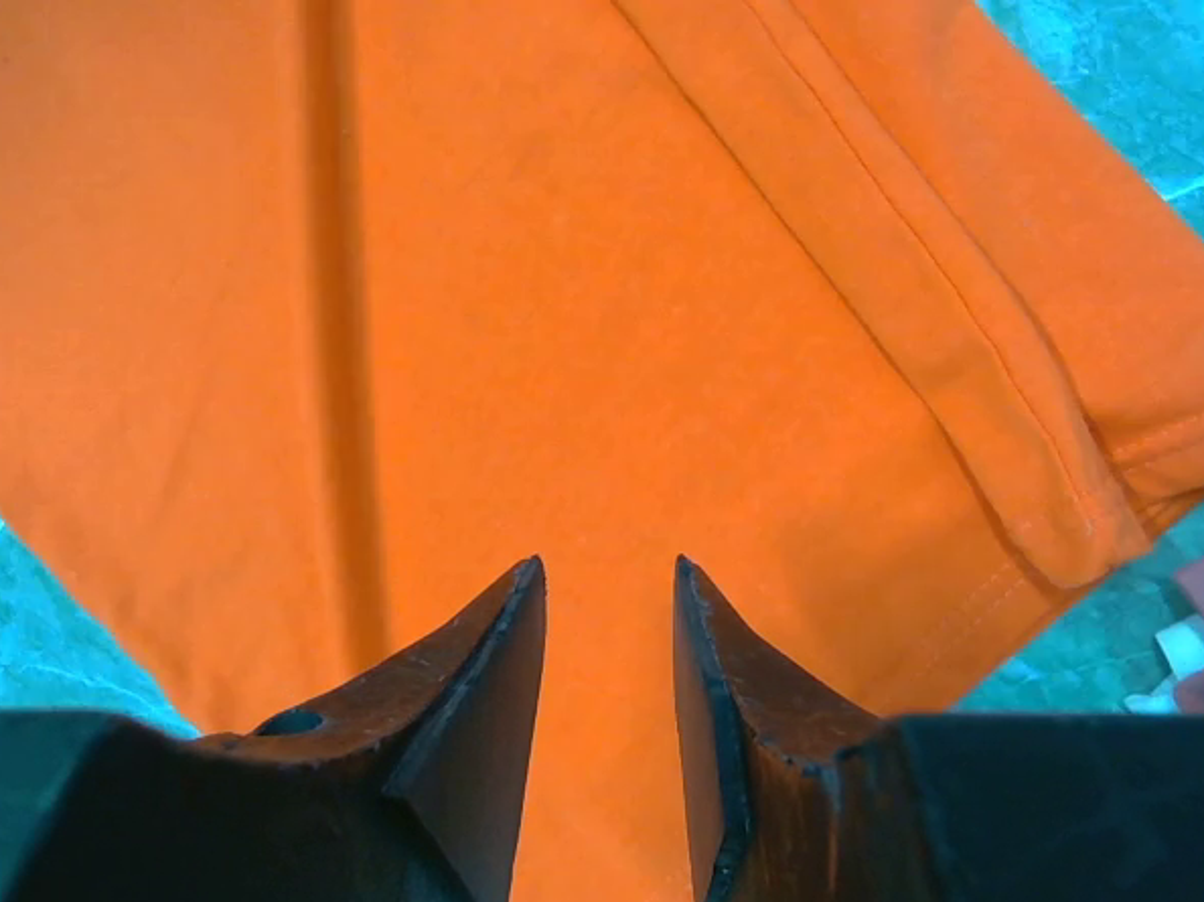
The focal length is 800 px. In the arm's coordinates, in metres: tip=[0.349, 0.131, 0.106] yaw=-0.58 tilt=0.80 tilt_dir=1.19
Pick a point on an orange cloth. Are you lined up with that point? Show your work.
Orange cloth: pixel (777, 292)
Going straight down, the gripper lands at: (680, 514)
Error right in the picture ≈ 0.028 m
Error up in the picture ≈ 0.065 m
Picture right, in the arm's axes = (cos(yaw), sin(yaw)) = (cos(-0.58), sin(-0.58)) = (0.836, -0.548)
Picture up, in the arm's axes = (-sin(yaw), cos(yaw)) = (0.548, 0.836)
Move = error right × picture right + error up × picture up = 0.028 × (0.836, -0.548) + 0.065 × (0.548, 0.836) = (0.059, 0.039) m
Target = tip + move = (0.349, 0.131) + (0.059, 0.039) = (0.408, 0.170) m
Length of the move = √(0.059² + 0.039²) = 0.071 m
Lined up (within 0.02 m)? 0.071 ≥ 0.02, so no
